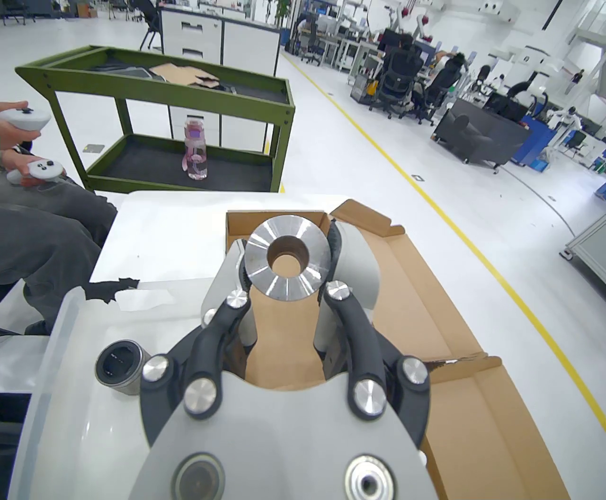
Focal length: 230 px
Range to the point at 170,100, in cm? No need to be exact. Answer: About 58 centimeters
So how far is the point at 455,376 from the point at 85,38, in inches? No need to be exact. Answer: About 230 inches
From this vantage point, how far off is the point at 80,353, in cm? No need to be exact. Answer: About 30 centimeters
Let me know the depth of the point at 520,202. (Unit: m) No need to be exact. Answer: About 2.57 meters
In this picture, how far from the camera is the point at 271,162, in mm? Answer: About 1053 millimeters
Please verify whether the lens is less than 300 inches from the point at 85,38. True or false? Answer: True
